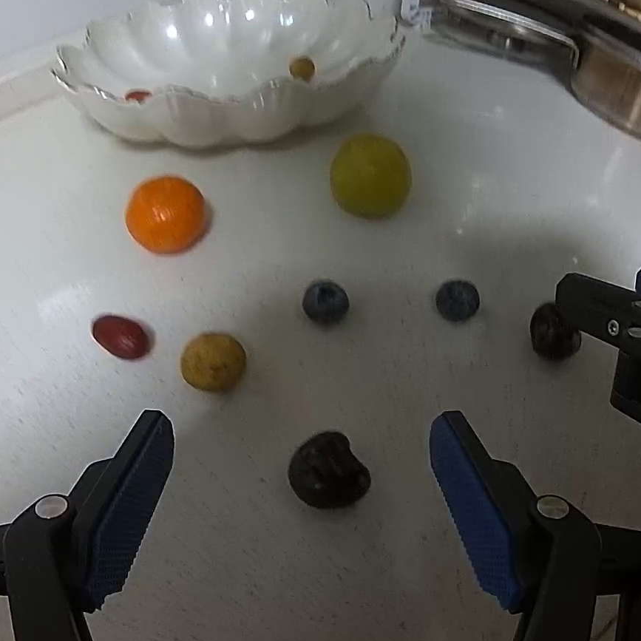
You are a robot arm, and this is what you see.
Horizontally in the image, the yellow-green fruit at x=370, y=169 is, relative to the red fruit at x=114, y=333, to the right.
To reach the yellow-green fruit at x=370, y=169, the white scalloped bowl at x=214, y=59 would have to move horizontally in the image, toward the right.
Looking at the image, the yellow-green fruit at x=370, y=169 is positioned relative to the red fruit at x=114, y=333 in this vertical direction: up.
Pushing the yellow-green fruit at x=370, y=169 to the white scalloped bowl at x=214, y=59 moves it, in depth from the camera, farther
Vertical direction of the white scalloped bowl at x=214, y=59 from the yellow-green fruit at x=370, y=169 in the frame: up
